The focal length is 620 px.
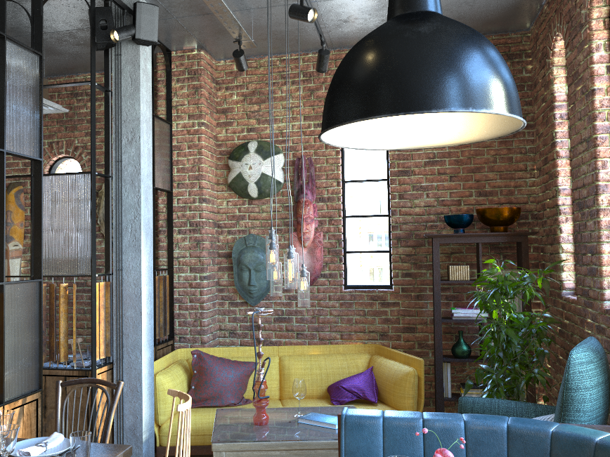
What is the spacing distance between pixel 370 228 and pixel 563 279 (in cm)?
162

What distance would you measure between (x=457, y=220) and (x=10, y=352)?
3301 mm

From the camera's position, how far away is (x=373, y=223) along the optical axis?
5.47 m

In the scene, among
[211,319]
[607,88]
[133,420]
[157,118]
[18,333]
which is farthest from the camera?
[211,319]

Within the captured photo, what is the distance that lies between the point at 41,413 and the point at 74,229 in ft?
3.89

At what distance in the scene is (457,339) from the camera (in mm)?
5205

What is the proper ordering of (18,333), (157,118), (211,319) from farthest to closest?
(211,319)
(157,118)
(18,333)

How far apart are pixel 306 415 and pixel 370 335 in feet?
5.14

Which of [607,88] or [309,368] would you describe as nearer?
[607,88]

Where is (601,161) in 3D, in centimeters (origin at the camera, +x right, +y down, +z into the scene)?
(162, -37, 356)

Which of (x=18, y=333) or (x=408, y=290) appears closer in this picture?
(x=18, y=333)

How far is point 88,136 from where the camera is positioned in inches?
228

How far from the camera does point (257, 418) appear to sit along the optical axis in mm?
3743

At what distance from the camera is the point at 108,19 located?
13.2 ft

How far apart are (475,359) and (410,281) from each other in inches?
31.5

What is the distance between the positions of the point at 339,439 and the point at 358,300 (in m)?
2.46

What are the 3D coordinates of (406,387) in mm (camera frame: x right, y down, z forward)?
(726, 1145, 4548)

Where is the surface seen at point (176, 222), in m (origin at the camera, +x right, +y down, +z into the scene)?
(-1.10, -0.05, 5.24)

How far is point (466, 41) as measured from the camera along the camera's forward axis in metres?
1.49

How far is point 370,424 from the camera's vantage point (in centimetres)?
277

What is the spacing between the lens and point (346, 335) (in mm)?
5346

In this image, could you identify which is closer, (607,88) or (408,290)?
(607,88)

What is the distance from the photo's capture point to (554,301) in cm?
462
